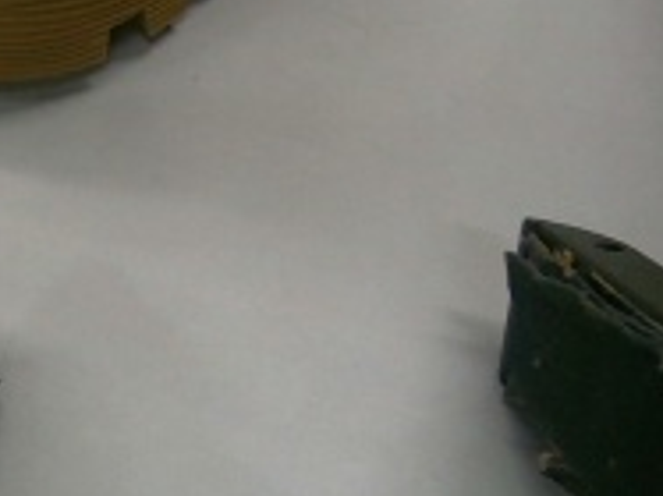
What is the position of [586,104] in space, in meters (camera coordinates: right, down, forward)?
(0.044, -0.025, 0.145)

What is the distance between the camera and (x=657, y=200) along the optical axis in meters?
0.136

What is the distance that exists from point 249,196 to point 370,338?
0.029 meters

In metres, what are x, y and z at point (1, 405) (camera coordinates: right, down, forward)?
(-0.044, 0.021, 0.098)

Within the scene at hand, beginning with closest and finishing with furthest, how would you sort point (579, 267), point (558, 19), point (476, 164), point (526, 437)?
point (579, 267) < point (526, 437) < point (476, 164) < point (558, 19)

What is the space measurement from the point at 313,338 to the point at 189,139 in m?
0.040

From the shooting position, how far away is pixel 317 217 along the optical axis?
12.3cm

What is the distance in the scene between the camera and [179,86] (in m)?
0.133

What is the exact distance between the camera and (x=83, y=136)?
124 millimetres

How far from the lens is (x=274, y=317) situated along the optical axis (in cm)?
11.2

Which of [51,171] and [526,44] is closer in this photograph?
[51,171]

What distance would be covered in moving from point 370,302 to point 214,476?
0.113ft

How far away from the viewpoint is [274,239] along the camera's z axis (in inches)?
4.70

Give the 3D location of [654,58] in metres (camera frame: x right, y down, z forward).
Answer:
(0.058, -0.035, 0.154)

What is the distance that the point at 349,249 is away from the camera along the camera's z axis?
0.396ft

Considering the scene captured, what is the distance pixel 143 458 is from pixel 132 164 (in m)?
0.049

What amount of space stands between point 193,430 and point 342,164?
5.1 cm

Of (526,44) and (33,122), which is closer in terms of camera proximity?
(33,122)

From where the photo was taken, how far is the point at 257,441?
0.102 metres

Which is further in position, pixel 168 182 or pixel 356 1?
pixel 356 1

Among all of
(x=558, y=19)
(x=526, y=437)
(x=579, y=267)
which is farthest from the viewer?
(x=558, y=19)

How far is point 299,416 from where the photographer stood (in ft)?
0.344

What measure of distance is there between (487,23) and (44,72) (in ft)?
0.276
